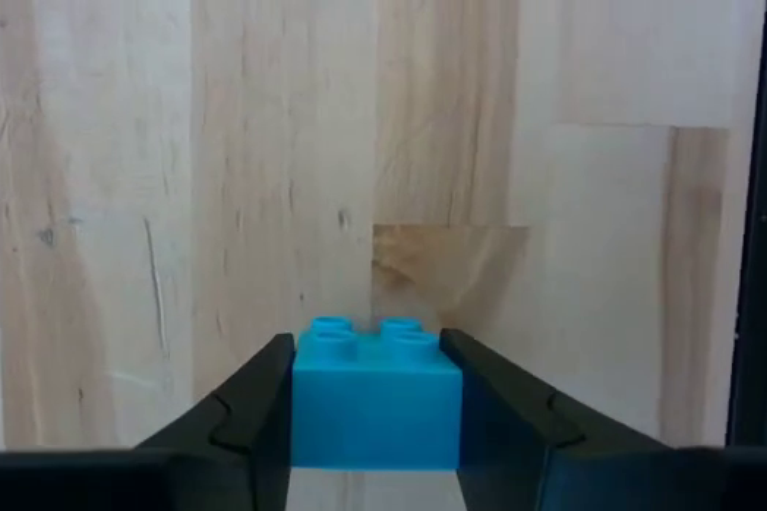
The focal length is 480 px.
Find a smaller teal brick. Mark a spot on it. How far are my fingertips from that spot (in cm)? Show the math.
Where the fingertips would meet: at (370, 351), depth ≈ 11.0 cm
Smaller teal brick: at (375, 379), depth ≈ 8.4 cm
Forward = object depth - fingertip depth = 8.4 - 11.0 = -2.6 cm
Right of the fingertips ≈ -0.1 cm
Down from the fingertips ≈ 0.1 cm
Distance = √(forward² + right² + down²) = √((-2.6)² + (-0.1)² + 0.1²) = 2.6 cm
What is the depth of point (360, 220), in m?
0.118
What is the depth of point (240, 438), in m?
0.061
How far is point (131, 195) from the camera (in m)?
0.114
